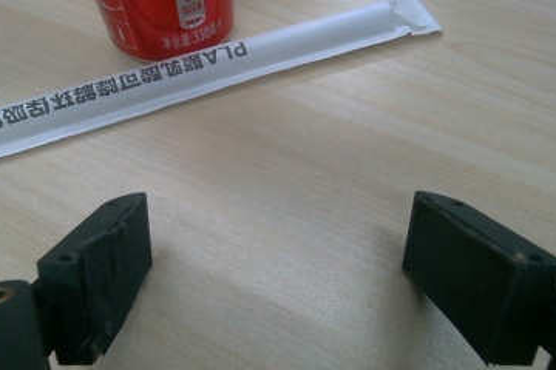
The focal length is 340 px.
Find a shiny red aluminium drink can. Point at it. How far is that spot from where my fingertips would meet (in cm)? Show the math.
Where the fingertips would meet: at (273, 204), depth ≈ 11.2 cm
Shiny red aluminium drink can: at (159, 28), depth ≈ 12.8 cm
Ahead = object depth − fingertip depth = 12.8 − 11.2 = 1.6 cm
Right of the fingertips ≈ -4.2 cm
Down from the fingertips ≈ -6.6 cm
Total distance = √(ahead² + right² + down²) = √(1.6² + (-4.2)² + (-6.6)²) = 8.0 cm
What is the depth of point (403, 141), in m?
0.127
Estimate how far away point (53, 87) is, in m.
0.141
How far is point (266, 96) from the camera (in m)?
0.138
